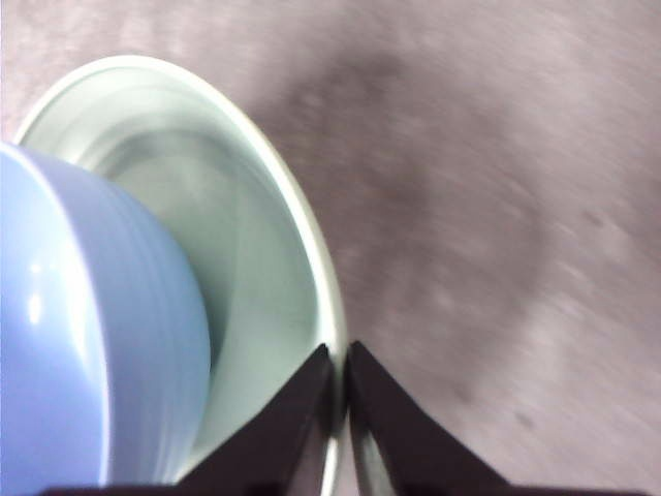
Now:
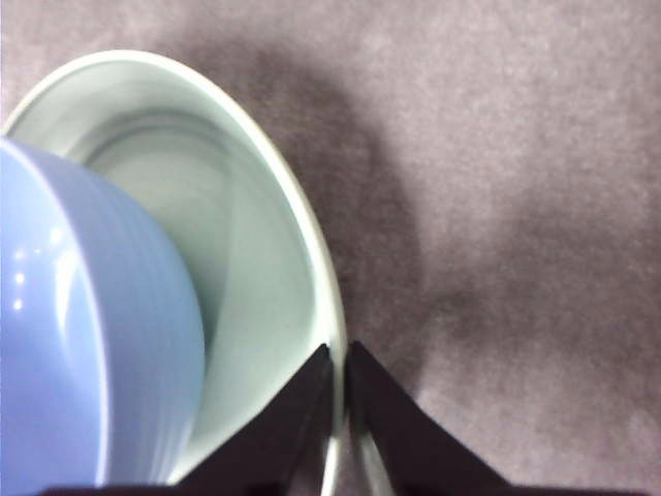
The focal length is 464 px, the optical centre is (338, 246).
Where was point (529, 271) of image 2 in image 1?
[391, 222]
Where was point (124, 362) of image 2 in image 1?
moved
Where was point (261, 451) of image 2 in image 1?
on the gripper
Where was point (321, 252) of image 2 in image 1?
moved
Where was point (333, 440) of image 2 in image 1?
moved
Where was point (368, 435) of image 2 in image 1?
on the gripper
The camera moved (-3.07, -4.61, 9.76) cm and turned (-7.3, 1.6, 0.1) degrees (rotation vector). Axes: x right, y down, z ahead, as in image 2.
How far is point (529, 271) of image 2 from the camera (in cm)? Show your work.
In image 1: (391, 222)
Lens distortion: small
Without the rotation = (391, 222) rotated by (7.3, -1.6, -0.1) degrees = (378, 162)
Shift in x = 378 - 529 = -151 px
Pixels from centre = 378 - 338 = 40 px
Depth = (focal length * move right - pixels from centre * move ahead) / shift = (464 * (-3.07) - 40 * 9.76) / (-151) = (-1424.48 - 390.4) / (-151) = -1814.88 / (-151) = 12.0 cm
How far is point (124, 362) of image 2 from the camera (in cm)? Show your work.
In image 1: it moved, so can't triangulate
Depth ≈ 10.6 cm
